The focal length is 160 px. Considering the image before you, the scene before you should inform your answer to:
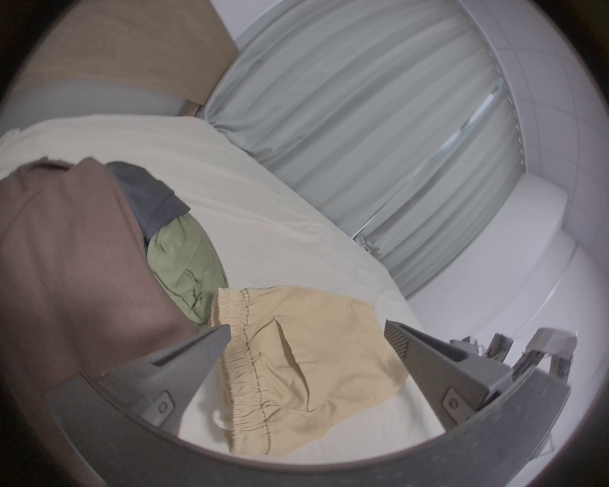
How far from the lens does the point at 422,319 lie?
1.650 m

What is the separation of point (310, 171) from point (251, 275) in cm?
95.3

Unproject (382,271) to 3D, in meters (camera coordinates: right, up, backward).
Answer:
(0.653, -0.227, -1.293)

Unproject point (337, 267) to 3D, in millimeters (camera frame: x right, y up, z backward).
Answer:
(121, -85, -593)

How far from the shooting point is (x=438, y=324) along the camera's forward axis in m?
1.497

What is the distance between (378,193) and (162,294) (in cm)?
132.8

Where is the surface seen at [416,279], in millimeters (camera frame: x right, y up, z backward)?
(1336, -422, -1712)

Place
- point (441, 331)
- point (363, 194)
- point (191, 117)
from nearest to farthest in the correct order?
point (191, 117)
point (363, 194)
point (441, 331)

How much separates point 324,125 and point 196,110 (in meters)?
0.784

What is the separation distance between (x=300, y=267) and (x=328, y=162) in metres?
0.867

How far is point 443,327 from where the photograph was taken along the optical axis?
4.732 feet

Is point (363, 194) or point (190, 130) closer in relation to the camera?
point (190, 130)

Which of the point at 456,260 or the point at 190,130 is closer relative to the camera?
the point at 190,130

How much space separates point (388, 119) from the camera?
85.3cm

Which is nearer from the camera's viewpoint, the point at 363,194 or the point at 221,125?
the point at 221,125

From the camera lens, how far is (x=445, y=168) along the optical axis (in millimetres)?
1031

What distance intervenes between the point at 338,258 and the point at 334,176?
2.178 ft

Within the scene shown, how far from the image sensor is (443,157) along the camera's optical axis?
0.982 meters

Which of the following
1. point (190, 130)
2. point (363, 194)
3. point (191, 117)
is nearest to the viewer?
point (190, 130)

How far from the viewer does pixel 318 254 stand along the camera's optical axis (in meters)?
0.546

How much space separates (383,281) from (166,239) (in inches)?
45.31

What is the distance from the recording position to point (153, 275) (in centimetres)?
12.5

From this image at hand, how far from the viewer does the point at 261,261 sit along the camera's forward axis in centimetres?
31.8
